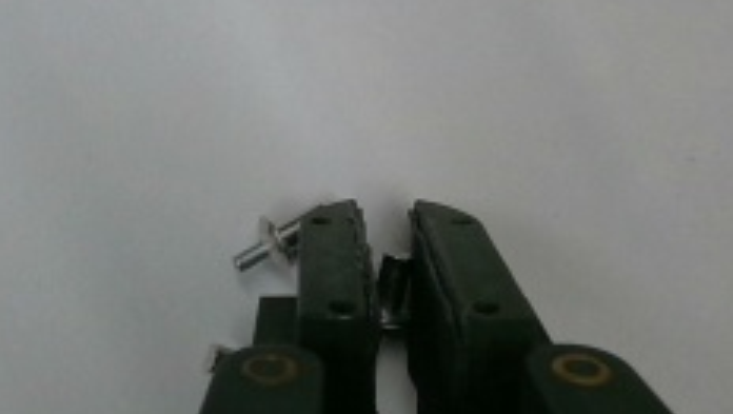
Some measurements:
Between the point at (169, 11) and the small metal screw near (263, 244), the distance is 4 cm.
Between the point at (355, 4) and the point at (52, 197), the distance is 6 cm.
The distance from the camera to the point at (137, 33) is 11 cm.
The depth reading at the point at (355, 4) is 12 cm.
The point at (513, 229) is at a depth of 11 cm.
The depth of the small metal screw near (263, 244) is 11 cm.
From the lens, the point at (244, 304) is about 11 cm away.
